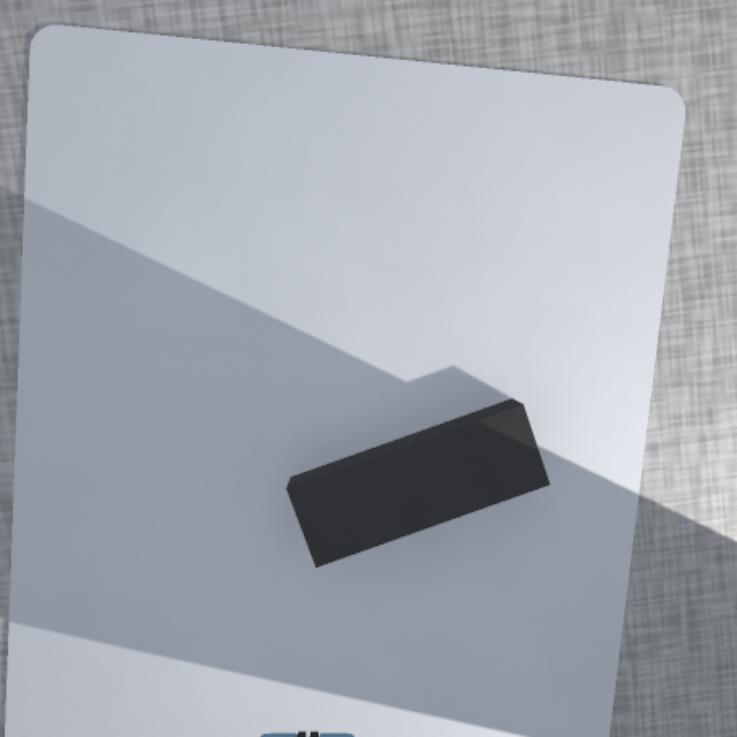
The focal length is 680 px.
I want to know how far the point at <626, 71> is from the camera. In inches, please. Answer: 10.8 inches or so.
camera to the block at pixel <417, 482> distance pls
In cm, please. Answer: Roughly 26.7 centimeters from the viewpoint.
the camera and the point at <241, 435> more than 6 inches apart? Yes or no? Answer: Yes.
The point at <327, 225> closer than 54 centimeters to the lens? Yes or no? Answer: Yes.
